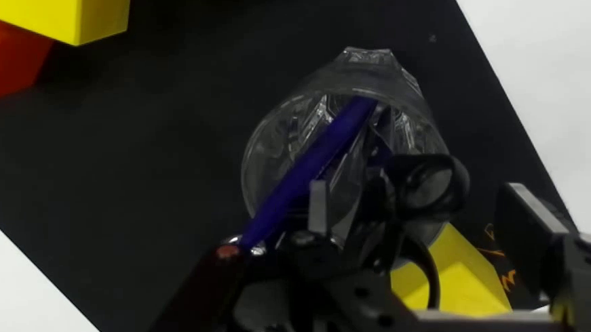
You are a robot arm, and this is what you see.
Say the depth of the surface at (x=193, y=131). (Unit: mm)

308 millimeters.

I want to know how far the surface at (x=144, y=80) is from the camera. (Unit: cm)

29.9 centimeters.

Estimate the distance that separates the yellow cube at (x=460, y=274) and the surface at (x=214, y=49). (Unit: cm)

19.3 centimeters.

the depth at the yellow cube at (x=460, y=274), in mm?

254 millimeters.

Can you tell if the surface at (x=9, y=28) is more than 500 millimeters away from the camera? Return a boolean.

False

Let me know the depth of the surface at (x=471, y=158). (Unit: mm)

278 millimeters.

